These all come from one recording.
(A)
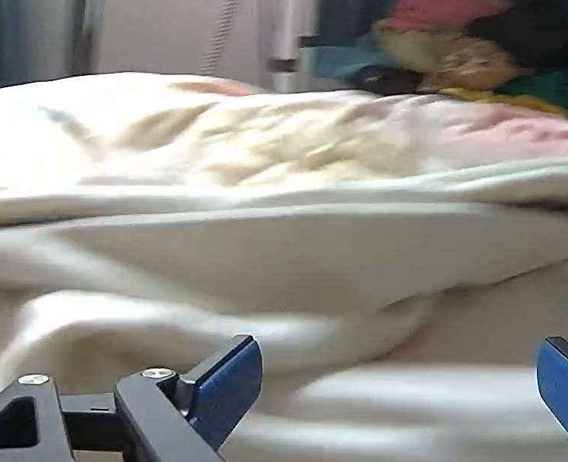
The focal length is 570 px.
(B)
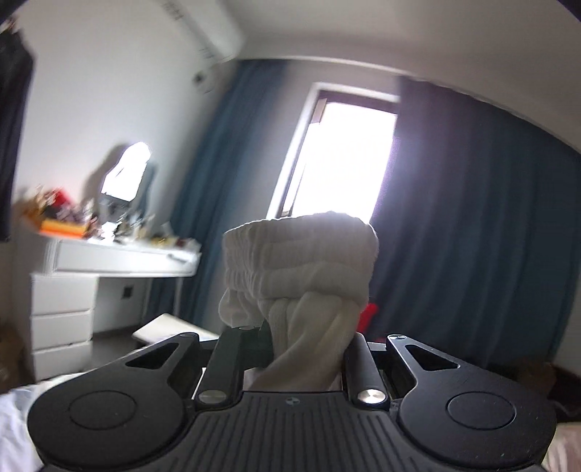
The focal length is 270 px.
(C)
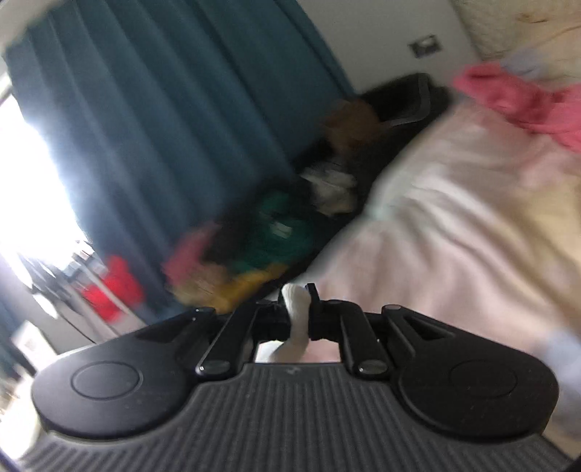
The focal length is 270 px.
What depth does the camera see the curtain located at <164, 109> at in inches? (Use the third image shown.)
49.2 inches.
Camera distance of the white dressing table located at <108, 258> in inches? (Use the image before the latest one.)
45.3 inches.
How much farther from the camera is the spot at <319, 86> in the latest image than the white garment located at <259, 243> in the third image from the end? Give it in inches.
50.5 inches.
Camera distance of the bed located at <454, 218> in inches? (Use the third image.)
14.1 inches.
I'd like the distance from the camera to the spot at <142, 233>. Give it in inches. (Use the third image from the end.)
12.4 inches.
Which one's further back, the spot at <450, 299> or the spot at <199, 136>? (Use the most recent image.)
The spot at <199, 136>.
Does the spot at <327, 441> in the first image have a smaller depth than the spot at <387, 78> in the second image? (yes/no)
Yes.
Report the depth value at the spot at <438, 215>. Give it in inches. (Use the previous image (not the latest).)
63.2 inches.
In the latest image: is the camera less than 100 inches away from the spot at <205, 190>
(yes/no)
Yes.
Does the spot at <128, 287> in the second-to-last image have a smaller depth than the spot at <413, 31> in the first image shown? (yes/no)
No.
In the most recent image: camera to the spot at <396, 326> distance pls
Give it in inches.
3.0 inches.
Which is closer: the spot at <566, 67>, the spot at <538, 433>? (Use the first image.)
The spot at <538, 433>.
